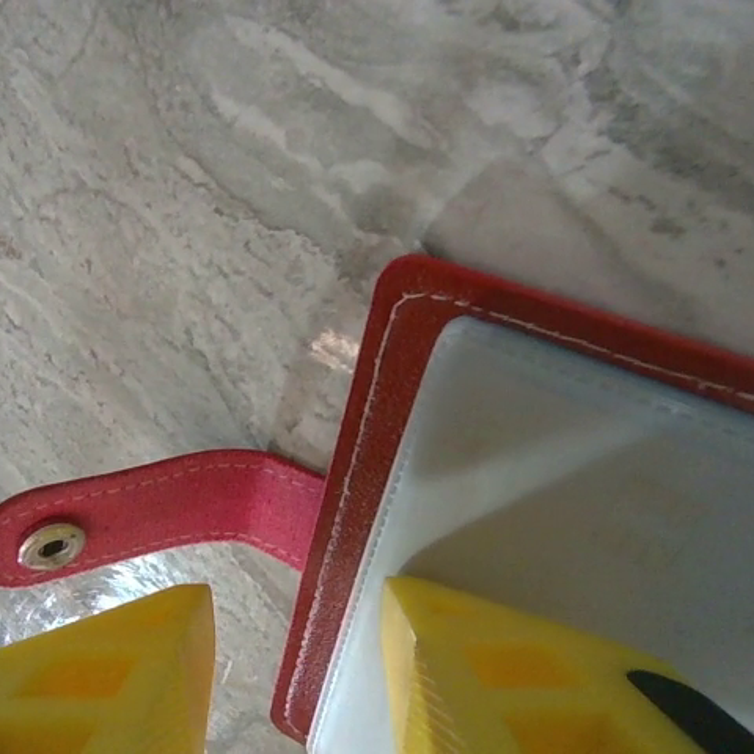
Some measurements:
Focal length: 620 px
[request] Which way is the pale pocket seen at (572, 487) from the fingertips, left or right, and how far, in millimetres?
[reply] right: 33
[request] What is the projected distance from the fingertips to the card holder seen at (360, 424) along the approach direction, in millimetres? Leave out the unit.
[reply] 8
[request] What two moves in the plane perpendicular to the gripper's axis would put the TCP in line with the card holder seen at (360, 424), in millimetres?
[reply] right: 9 and up: 28
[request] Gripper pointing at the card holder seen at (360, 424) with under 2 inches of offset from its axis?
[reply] yes
